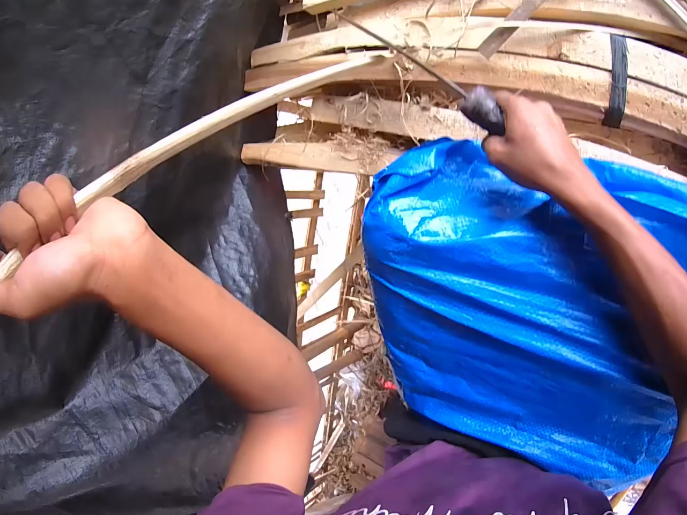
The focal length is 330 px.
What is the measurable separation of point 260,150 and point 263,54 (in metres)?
0.209

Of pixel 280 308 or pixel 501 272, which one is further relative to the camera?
pixel 280 308

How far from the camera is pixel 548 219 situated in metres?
0.269

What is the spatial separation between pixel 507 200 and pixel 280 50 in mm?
502

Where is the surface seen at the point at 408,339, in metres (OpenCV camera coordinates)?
(0.077, 0.097, 0.380)

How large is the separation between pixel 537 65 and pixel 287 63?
17.69 inches

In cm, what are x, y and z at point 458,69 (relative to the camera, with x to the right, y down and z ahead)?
(14.9, -25.5, 37.1)

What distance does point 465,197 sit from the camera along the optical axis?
0.333 m

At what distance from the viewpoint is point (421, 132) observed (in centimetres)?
45.0

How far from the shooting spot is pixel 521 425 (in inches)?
12.49

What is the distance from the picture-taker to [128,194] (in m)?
0.363

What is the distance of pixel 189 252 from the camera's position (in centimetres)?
56.1

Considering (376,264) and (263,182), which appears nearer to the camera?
(376,264)

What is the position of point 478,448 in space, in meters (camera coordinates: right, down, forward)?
(0.170, 0.244, 0.344)

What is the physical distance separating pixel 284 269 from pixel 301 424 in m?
0.492

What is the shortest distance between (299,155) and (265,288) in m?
0.270

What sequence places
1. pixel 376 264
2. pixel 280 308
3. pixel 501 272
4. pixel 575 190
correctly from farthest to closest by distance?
pixel 280 308 → pixel 376 264 → pixel 501 272 → pixel 575 190

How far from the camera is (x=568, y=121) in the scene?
342mm

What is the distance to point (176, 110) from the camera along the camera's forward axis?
36.2cm

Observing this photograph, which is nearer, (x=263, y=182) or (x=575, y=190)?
(x=575, y=190)

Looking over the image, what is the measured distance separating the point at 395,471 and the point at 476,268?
0.899 feet

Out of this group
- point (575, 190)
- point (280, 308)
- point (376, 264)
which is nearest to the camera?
point (575, 190)

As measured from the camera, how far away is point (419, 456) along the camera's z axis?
36.0 centimetres
